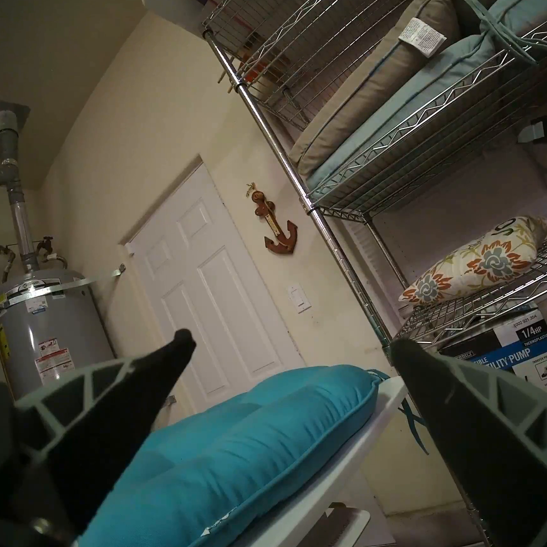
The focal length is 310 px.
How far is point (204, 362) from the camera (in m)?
1.622
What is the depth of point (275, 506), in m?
0.301
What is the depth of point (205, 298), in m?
1.589
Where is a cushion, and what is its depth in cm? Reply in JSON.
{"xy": [492, 260], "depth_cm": 57.6}
